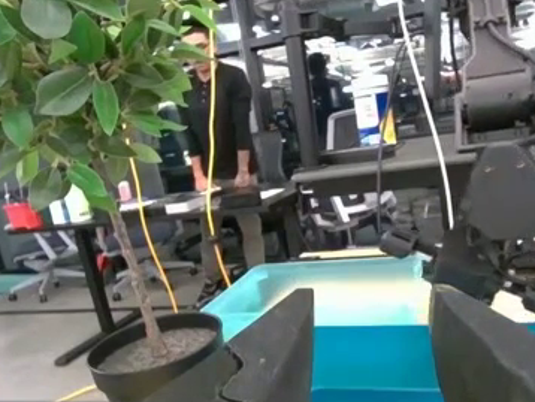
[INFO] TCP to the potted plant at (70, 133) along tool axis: 23.0 cm
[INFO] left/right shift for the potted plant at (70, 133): left: 18.5 cm
